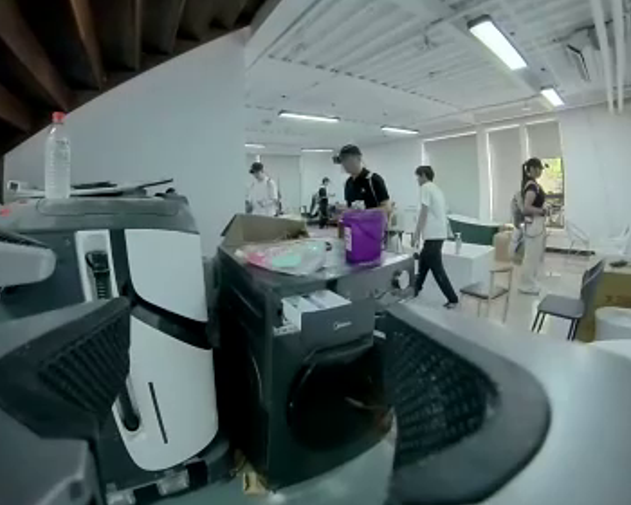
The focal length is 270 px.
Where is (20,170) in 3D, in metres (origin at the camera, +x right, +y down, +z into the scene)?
(-1.821, -0.383, 1.050)

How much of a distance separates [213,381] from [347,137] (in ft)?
16.810

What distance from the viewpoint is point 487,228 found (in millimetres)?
4859

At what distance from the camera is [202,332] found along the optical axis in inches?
31.64

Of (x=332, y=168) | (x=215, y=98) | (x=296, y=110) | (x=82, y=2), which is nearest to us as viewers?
(x=82, y=2)

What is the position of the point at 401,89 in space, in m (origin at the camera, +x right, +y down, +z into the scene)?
(1.401, -2.357, 3.649)

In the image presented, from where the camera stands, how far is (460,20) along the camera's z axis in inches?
66.46

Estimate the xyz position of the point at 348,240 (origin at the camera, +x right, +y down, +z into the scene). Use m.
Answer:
(0.120, -0.040, 1.013)

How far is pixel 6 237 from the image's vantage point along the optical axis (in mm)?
139

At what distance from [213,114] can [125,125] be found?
0.665m

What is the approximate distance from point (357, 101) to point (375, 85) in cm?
71.0

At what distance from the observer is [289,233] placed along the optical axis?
5.864 feet

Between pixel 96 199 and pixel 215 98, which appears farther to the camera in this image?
pixel 215 98

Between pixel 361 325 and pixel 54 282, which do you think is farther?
pixel 361 325

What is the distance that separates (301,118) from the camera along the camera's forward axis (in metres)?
4.026

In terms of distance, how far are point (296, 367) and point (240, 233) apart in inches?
35.12

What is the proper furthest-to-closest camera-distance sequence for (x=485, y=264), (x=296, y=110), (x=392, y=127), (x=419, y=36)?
(x=392, y=127) → (x=296, y=110) → (x=485, y=264) → (x=419, y=36)

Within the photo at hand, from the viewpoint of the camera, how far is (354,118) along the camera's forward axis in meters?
4.585

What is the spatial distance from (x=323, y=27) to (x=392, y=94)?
86.33 inches

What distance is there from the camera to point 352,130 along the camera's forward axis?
498.1 cm

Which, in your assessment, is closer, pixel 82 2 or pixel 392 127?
pixel 82 2

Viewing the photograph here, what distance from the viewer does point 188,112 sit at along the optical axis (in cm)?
161.9

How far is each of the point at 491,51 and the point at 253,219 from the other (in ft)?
9.024
